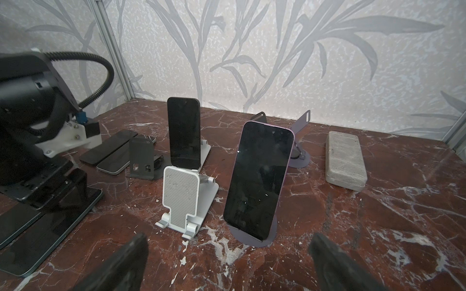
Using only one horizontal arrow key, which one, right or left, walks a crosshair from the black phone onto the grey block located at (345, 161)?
Right.
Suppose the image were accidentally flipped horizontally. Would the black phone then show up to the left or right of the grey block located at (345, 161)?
Right.
